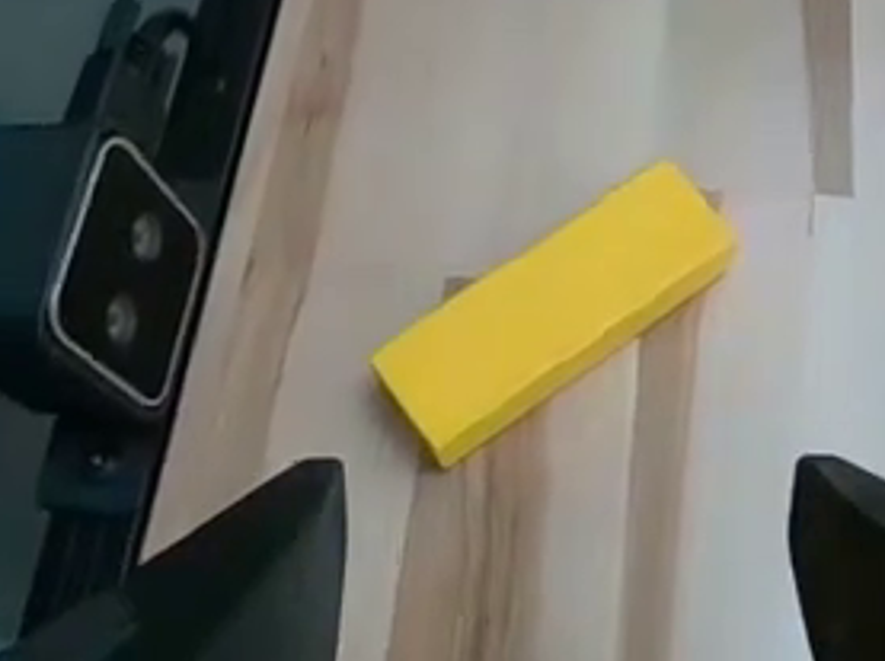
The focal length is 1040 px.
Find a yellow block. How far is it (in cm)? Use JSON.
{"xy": [551, 314], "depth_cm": 20.6}
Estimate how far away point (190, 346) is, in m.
0.231
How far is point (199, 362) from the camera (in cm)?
22.8
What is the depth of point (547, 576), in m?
0.200
